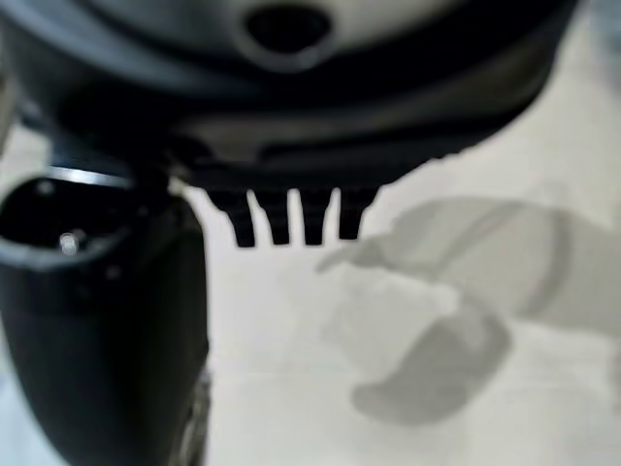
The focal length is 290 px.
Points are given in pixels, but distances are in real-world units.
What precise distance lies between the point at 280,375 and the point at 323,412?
2.53 inches

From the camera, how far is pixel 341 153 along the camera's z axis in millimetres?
62

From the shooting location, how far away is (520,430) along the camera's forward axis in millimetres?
158

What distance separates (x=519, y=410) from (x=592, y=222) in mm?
112

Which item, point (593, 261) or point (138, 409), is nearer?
point (138, 409)

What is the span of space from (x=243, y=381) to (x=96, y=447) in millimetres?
277

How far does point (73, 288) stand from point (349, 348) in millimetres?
220

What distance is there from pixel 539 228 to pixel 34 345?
0.748 feet

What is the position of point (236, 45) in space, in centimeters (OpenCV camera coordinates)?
(-1.1, -2.9, 4.3)

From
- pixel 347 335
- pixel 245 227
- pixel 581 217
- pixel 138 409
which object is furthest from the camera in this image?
pixel 347 335

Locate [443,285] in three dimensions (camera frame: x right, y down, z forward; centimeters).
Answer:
(9.3, 3.0, 20.2)

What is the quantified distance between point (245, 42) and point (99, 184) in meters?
0.05

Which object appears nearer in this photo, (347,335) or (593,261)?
(593,261)

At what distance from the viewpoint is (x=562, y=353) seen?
0.15m

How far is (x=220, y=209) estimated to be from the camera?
0.13m

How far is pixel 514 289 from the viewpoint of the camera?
0.17 meters

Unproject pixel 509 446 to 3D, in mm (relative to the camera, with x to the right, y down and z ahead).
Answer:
(111, 112, 159)

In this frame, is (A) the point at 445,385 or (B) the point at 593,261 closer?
(B) the point at 593,261

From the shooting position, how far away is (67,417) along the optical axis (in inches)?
2.92

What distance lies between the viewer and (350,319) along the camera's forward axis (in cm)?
25.4

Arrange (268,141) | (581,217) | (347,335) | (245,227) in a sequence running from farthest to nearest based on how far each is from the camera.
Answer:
(347,335) > (581,217) > (245,227) > (268,141)

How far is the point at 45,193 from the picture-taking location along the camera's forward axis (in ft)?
0.22

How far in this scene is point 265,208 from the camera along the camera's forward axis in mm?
121
